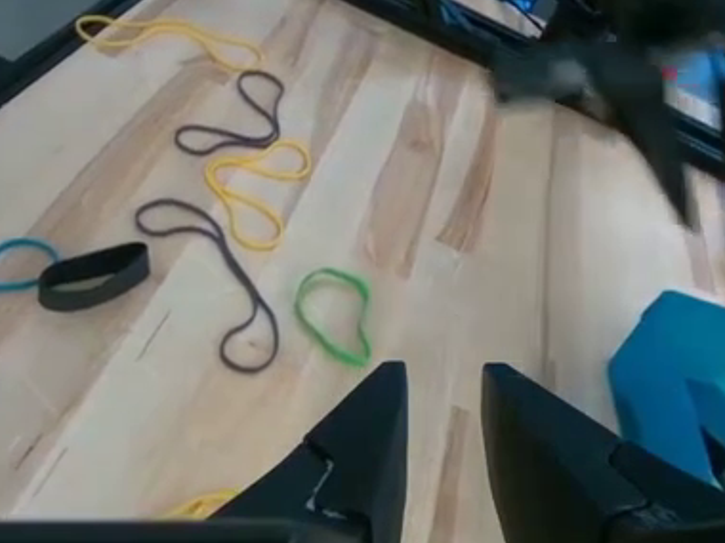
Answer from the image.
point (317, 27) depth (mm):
581
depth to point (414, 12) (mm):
631
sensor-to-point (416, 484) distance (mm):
318
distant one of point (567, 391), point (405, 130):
point (405, 130)
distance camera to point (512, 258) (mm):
460
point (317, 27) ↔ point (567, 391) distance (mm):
397
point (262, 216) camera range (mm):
406
